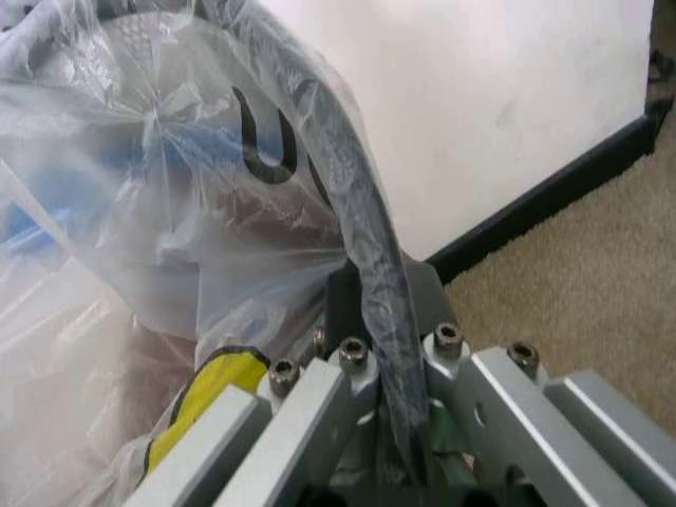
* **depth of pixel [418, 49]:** 35.7 cm.
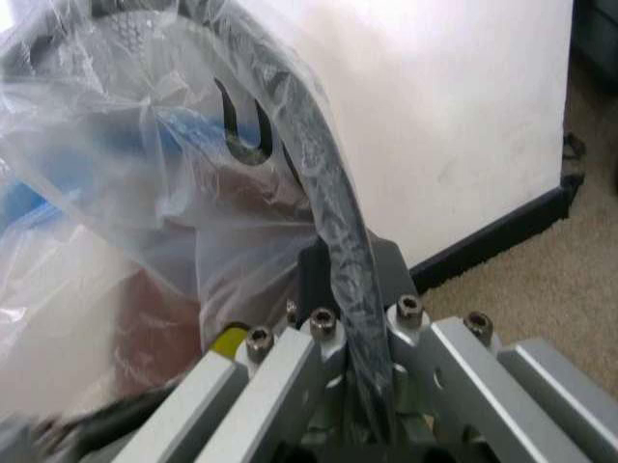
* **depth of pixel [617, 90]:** 55.8 cm.
